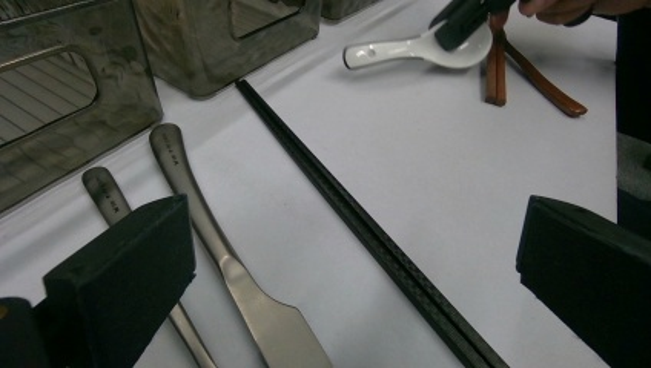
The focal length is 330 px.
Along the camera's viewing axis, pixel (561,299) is 7.3 cm out.
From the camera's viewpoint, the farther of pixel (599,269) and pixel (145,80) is pixel (145,80).
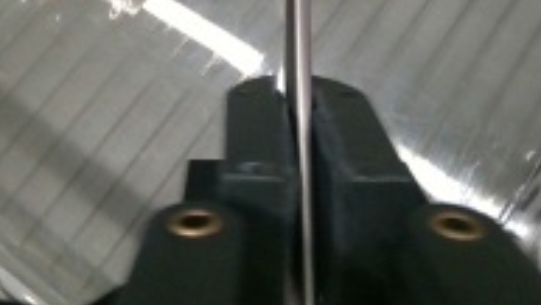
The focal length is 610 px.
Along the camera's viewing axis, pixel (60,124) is 16.9 cm out.
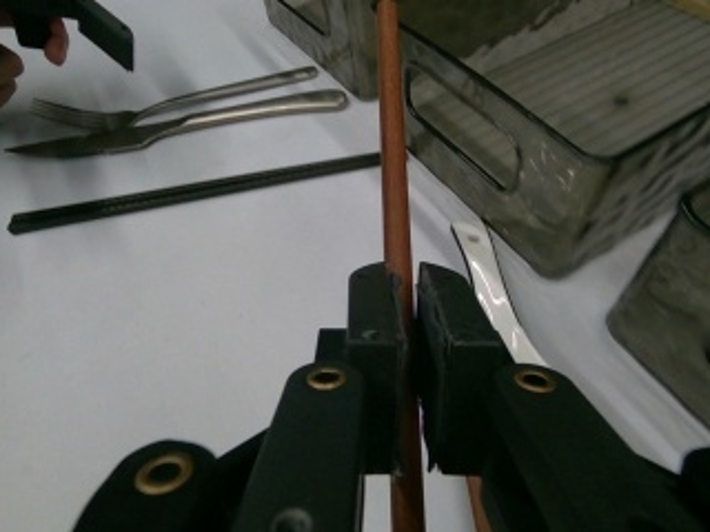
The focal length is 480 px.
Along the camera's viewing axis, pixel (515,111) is 18.6 cm out.
